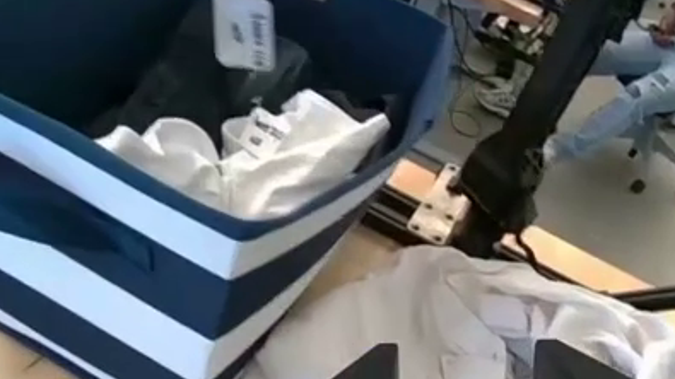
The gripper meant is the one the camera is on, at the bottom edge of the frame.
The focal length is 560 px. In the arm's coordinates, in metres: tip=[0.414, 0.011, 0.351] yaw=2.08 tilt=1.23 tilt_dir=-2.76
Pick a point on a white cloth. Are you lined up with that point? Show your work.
White cloth: at (253, 180)
Spot straight below the gripper: below the picture
Offset right in the picture ≈ -0.080 m
Offset up in the picture ≈ 0.304 m
Picture right, in the arm's axes = (cos(yaw), sin(yaw)) = (cos(2.08), sin(2.08)) = (-0.487, 0.873)
Picture up, in the arm's axes = (-sin(yaw), cos(yaw)) = (-0.873, -0.487)
Move = offset right · picture right + offset up · picture up = -0.080 · (-0.487, 0.873) + 0.304 · (-0.873, -0.487) = (-0.226, -0.218) m
Target = tip + move = (0.414, 0.011) + (-0.226, -0.218) = (0.188, -0.207) m
Length of the move = √((-0.226)² + (-0.218)²) = 0.314 m
Lined up (within 0.02 m)? 0.314 ≥ 0.02, so no
